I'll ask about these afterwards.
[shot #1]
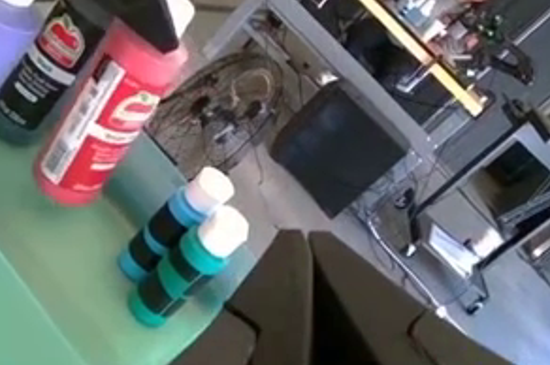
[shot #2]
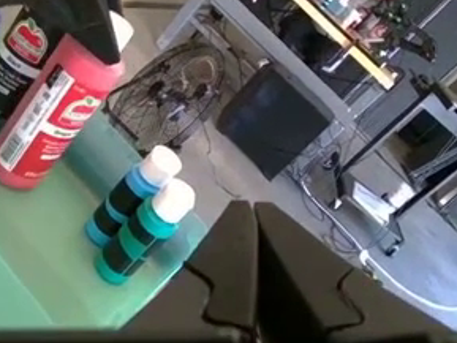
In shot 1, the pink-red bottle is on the left.
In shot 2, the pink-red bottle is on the left.
